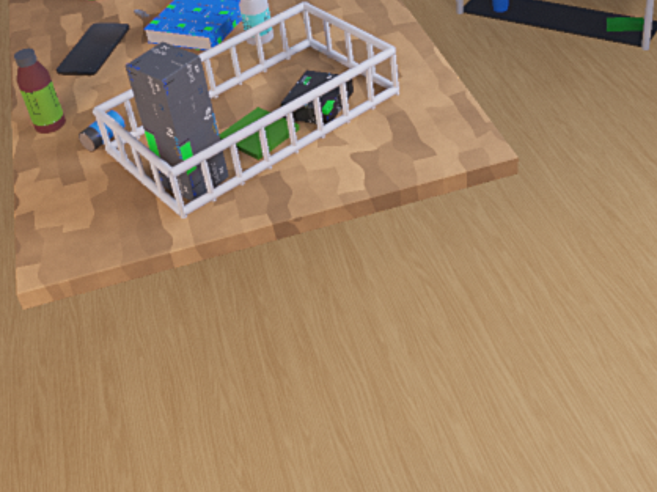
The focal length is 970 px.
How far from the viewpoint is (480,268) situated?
2422 millimetres

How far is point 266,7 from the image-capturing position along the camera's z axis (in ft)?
4.921

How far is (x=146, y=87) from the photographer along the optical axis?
1.158 metres

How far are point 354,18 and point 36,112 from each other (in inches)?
20.74

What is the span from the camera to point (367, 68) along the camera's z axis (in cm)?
131.1

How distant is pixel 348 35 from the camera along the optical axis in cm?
140.2

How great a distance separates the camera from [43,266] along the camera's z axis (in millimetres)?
1200

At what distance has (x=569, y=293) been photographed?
232.7 centimetres

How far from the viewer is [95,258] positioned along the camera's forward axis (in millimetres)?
1199

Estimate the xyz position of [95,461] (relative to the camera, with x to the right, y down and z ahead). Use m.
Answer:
(-0.512, 0.472, 2.126)

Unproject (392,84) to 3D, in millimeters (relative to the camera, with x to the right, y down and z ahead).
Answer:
(91, -231, 1378)

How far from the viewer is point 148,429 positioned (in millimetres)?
2172

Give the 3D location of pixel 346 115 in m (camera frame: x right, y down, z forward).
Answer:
(0.025, -0.181, 1.334)

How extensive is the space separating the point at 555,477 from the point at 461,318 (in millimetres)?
462
